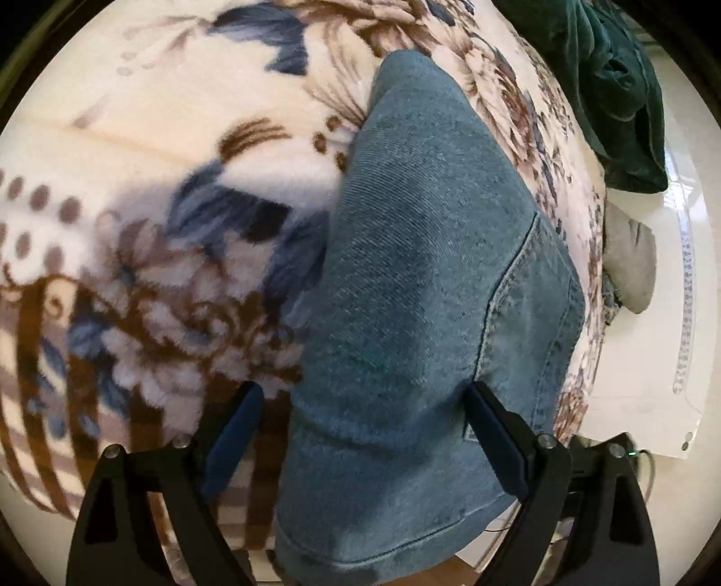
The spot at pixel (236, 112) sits 82 mm from the camera.
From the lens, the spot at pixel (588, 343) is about 435 mm away.
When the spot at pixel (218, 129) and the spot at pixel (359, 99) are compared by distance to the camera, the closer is the spot at pixel (218, 129).
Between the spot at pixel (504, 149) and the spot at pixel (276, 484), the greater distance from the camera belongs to the spot at pixel (504, 149).
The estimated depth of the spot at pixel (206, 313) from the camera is 89 mm.
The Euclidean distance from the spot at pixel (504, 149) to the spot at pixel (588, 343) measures 488 mm.
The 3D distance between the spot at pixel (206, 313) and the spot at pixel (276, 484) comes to 90 mm.
